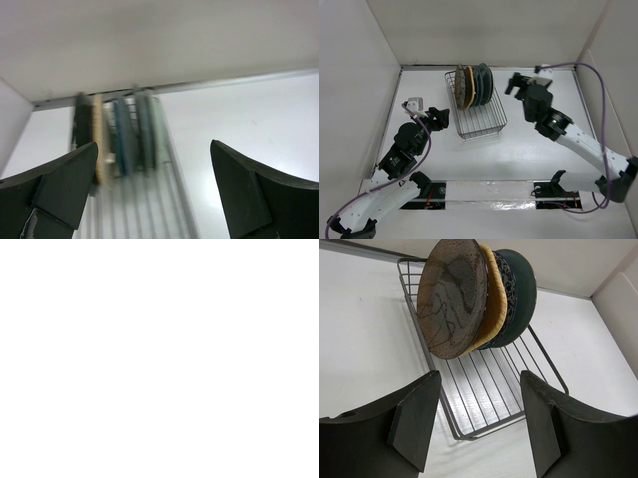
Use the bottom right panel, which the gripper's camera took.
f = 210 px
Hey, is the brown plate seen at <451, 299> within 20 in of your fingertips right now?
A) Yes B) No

A)

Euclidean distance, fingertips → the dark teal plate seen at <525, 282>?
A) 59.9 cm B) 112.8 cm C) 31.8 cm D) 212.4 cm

C)

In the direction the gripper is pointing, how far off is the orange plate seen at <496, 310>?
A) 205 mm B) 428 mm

A)

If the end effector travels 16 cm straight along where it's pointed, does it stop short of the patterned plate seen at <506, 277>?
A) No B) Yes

B)

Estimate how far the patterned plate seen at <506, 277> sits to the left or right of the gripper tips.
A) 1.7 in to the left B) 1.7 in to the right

B)

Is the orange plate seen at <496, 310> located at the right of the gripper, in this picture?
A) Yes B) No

A)

